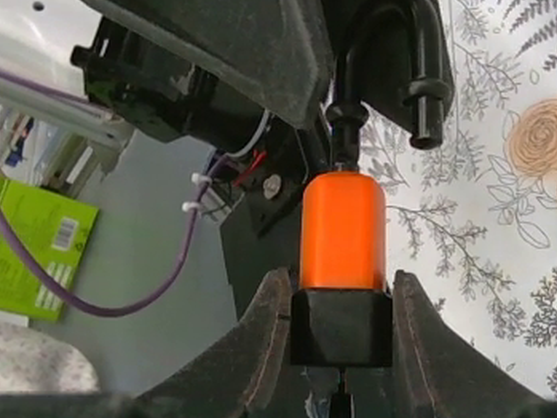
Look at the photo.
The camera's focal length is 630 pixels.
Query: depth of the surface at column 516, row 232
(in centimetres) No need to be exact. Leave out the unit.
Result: 28
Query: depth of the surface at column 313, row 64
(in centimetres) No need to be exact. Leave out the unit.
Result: 11
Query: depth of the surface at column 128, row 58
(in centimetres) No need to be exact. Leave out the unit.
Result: 43
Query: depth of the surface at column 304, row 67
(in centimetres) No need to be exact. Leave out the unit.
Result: 12
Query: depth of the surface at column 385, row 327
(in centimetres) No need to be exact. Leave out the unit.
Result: 10
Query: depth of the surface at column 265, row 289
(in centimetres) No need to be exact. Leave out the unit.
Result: 13
